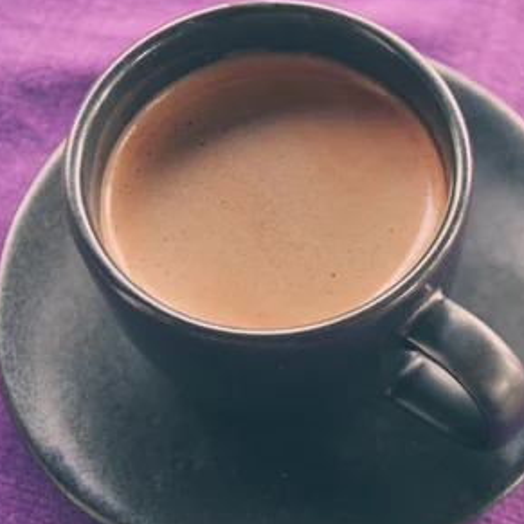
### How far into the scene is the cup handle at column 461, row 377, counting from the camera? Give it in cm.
Estimated at 35.1 cm.

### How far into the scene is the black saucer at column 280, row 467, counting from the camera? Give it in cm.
Estimated at 38.5 cm.

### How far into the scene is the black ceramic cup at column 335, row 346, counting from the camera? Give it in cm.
Estimated at 35.1 cm.

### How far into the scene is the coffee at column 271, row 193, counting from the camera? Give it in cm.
Estimated at 38.8 cm.

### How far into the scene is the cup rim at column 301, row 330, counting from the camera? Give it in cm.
Estimated at 34.3 cm.

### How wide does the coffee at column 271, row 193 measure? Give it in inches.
It's about 3.1 in across.

